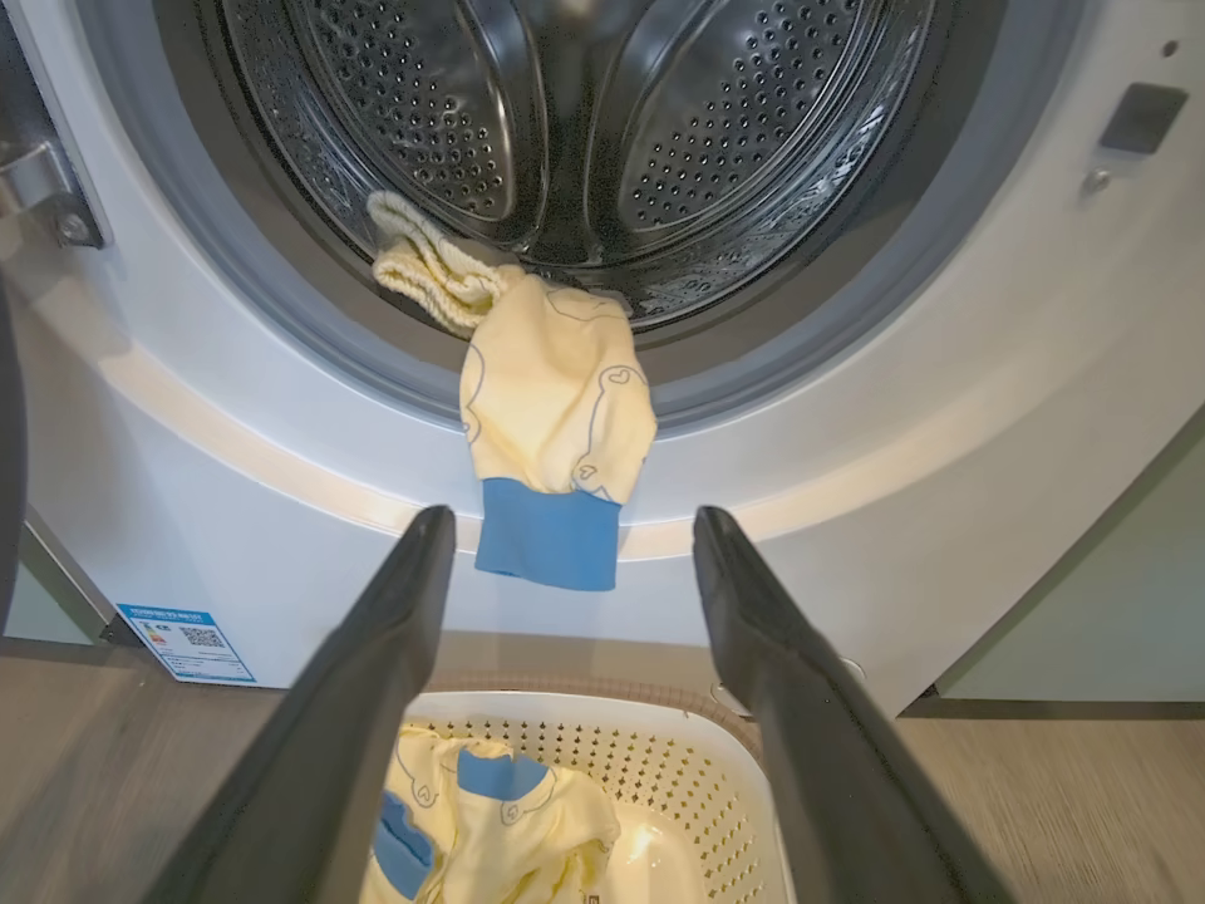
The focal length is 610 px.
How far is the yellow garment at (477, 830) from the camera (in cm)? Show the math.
Real size ≈ 13.7 cm
Opposite edges: (405, 818), (608, 853)
Size in the image = √((608 - 405)² + (853 - 818)²) = 206 px
Depth = focal length · real size / size in the image = 610 · 13.7 / 206 = 40.6 cm
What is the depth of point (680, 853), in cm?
44.7
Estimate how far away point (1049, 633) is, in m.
0.401
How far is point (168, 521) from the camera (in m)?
0.351
